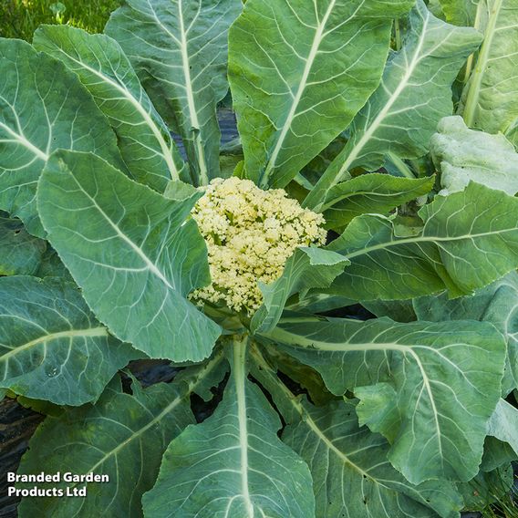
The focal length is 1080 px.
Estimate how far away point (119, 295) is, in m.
1.033
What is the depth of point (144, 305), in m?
1.051
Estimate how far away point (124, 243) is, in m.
1.044
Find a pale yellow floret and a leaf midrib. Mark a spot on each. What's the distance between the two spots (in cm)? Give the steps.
Pale yellow floret: at (249, 239), depth ≈ 124.9 cm
Leaf midrib: at (157, 417), depth ≈ 121.6 cm
Difference across the image ≈ 22.5 cm
Depth difference = 124.9 − 121.6 = 3.3 cm
Distance = √(difference across the image² + depth difference²) = √(22.5² + 3.3²) = 22.7 cm
